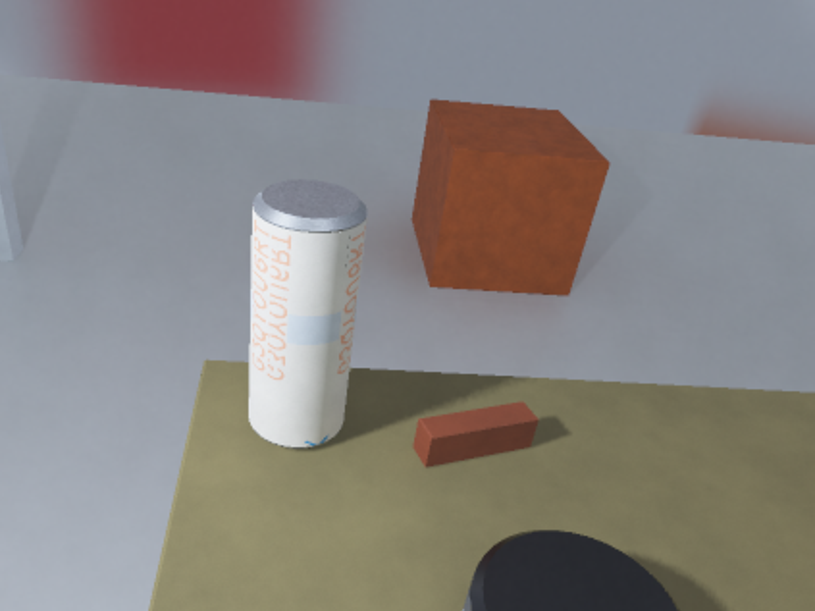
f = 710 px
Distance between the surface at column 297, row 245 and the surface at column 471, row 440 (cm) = 14.6
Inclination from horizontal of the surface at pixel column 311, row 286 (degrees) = 90
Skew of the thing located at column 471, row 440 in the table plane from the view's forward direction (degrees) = 62
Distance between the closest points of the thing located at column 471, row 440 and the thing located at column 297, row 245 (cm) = 4.1
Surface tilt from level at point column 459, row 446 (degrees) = 90
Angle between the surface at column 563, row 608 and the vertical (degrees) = 90
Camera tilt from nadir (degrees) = 60
